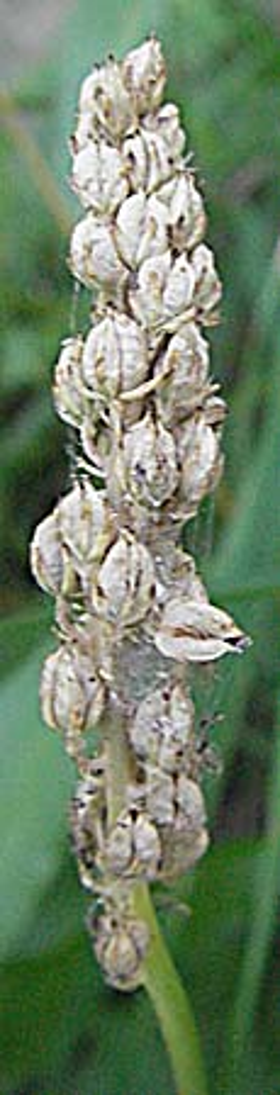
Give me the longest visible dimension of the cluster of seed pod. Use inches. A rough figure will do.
~3 inches.
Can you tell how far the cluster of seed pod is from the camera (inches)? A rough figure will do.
~10 inches.
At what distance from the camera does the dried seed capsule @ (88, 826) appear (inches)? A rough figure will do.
~11 inches.
